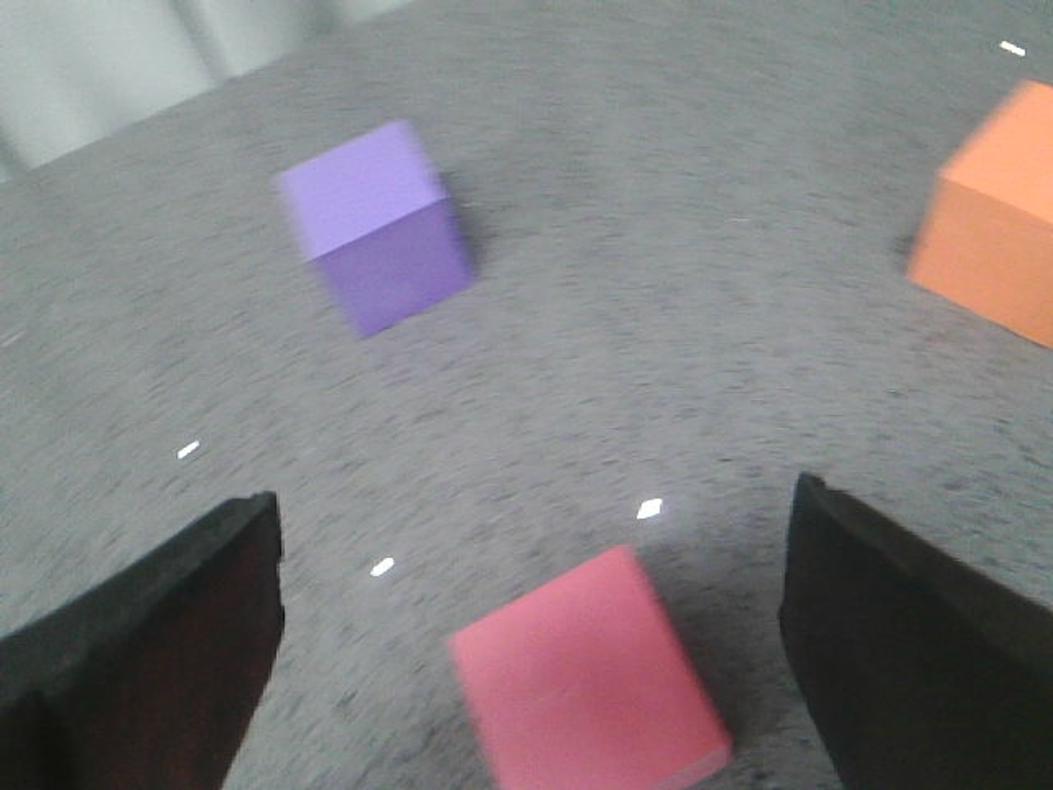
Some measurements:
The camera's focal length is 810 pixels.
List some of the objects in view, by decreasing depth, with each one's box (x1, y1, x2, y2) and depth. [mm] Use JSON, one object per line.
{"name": "purple cube", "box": [280, 120, 471, 336], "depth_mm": 334}
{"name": "orange cube", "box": [908, 81, 1053, 347], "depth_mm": 292}
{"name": "red cube", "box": [449, 546, 731, 790], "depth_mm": 226}

